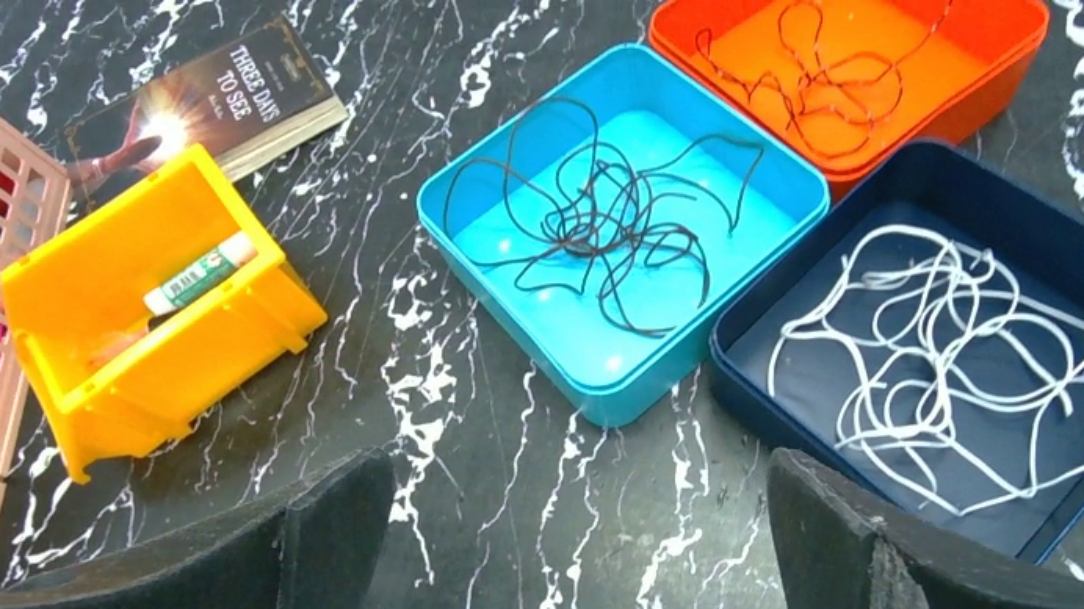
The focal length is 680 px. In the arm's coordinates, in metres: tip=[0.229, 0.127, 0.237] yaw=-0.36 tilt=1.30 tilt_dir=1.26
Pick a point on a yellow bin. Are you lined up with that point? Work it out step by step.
Yellow bin: at (122, 406)
Going straight down, the gripper lands at: (660, 592)
Offset right in the picture: about -0.293 m
Offset up in the picture: about 0.101 m
Picture right, in the arm's axes = (cos(yaw), sin(yaw)) = (cos(-0.36), sin(-0.36)) = (0.936, -0.352)
Picture up, in the arm's axes = (-sin(yaw), cos(yaw)) = (0.352, 0.936)
Move = offset right * picture right + offset up * picture up = -0.293 * (0.936, -0.352) + 0.101 * (0.352, 0.936) = (-0.239, 0.198) m
New position = tip + move = (0.229, 0.127) + (-0.239, 0.198) = (-0.010, 0.325) m
Length of the move = sqrt((-0.239)^2 + 0.198^2) = 0.310 m
Lined up (within 0.02 m)? 0.310 >= 0.02, so no
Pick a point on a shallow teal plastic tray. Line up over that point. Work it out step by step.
Shallow teal plastic tray: at (661, 113)
Going straight down, the gripper lands at: (660, 592)
Offset right in the picture: about 0.015 m
Offset up in the picture: about 0.322 m
Picture right, in the arm's axes = (cos(yaw), sin(yaw)) = (cos(-0.36), sin(-0.36)) = (0.936, -0.352)
Picture up, in the arm's axes = (-sin(yaw), cos(yaw)) = (0.352, 0.936)
Move = offset right * picture right + offset up * picture up = 0.015 * (0.936, -0.352) + 0.322 * (0.352, 0.936) = (0.127, 0.296) m
New position = tip + move = (0.229, 0.127) + (0.127, 0.296) = (0.356, 0.423) m
Length of the move = sqrt(0.127^2 + 0.296^2) = 0.322 m
Already lined up (within 0.02 m)? 0.322 >= 0.02, so no
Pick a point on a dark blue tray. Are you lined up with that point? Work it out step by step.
Dark blue tray: at (934, 191)
Going straight down, the gripper lands at: (660, 592)
Offset right in the picture: about 0.175 m
Offset up in the picture: about 0.224 m
Picture right, in the arm's axes = (cos(yaw), sin(yaw)) = (cos(-0.36), sin(-0.36)) = (0.936, -0.352)
Picture up, in the arm's axes = (-sin(yaw), cos(yaw)) = (0.352, 0.936)
Move = offset right * picture right + offset up * picture up = 0.175 * (0.936, -0.352) + 0.224 * (0.352, 0.936) = (0.243, 0.148) m
New position = tip + move = (0.229, 0.127) + (0.243, 0.148) = (0.472, 0.275) m
Length of the move = sqrt(0.243^2 + 0.148^2) = 0.285 m
Lined up (within 0.02 m)? 0.285 >= 0.02, so no
